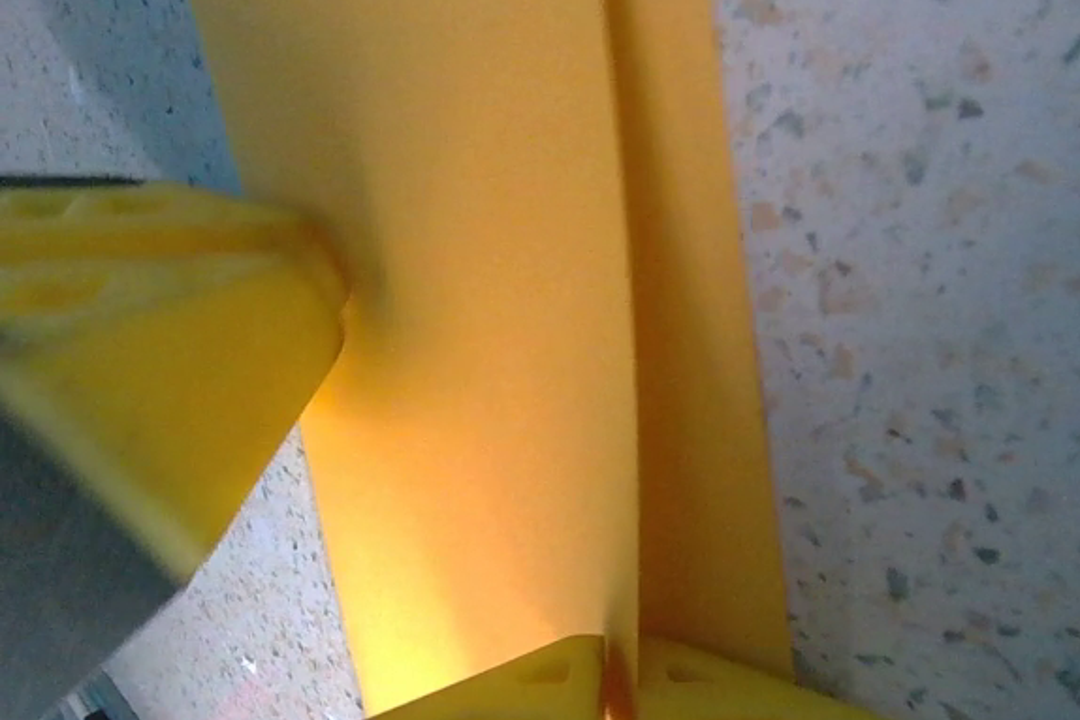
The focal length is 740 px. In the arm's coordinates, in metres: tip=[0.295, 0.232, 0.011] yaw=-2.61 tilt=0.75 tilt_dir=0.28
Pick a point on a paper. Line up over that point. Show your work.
Paper: at (492, 222)
Spot straight below the gripper: (630, 661)
Gap right in the picture ~ -0.020 m
Gap up in the picture ~ 0.055 m
Picture right, in the arm's axes = (cos(yaw), sin(yaw)) = (cos(-2.61), sin(-2.61)) = (-0.862, -0.507)
Picture up, in the arm's axes = (-sin(yaw), cos(yaw)) = (0.507, -0.862)
Move = gap right * picture right + gap up * picture up = -0.020 * (-0.862, -0.507) + 0.055 * (0.507, -0.862) = (0.045, -0.037) m
Target = tip + move = (0.295, 0.232) + (0.045, -0.037) = (0.340, 0.195) m
Length of the move = sqrt(0.045**2 + (-0.037)**2) = 0.058 m
Lined up before the move (within 0.02 m)? 0.058 >= 0.02, so no
